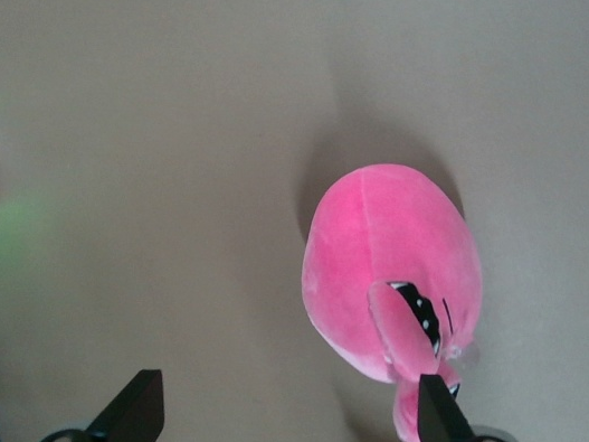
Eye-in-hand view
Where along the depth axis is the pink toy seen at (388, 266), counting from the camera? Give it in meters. about 0.285 m
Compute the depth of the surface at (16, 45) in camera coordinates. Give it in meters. about 0.456 m
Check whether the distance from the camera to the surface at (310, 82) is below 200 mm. no
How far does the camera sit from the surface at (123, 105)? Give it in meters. about 0.445 m
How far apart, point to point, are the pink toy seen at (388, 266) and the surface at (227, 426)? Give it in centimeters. about 39.8 cm
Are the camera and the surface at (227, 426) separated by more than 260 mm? yes
